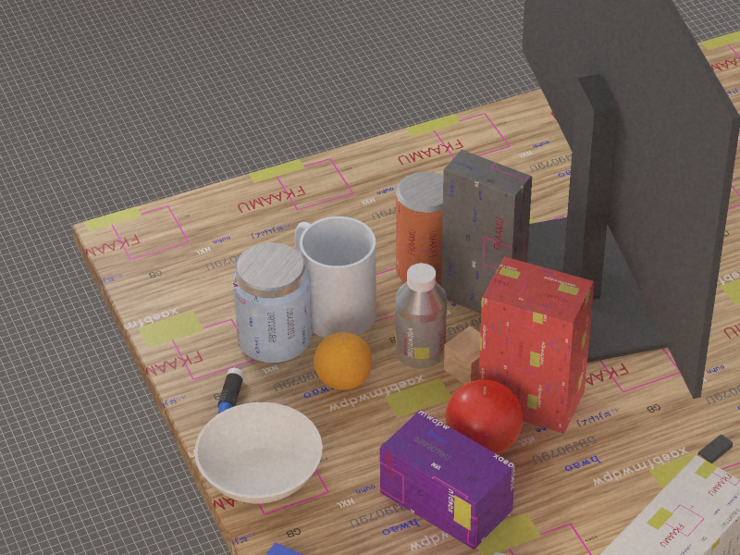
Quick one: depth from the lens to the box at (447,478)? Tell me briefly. 2.07 m or so.
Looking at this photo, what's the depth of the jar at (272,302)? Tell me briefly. It's roughly 2.21 m from the lens.
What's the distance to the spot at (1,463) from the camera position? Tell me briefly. 3.00 m or so.
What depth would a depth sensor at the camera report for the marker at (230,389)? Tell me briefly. Close to 2.23 m.
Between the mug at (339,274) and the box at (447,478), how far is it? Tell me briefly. About 0.28 m apart.
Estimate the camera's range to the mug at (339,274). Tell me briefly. Estimated at 2.24 m.
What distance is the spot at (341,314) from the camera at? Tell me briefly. It's about 2.28 m away.
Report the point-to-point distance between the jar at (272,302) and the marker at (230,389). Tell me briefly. 0.10 m
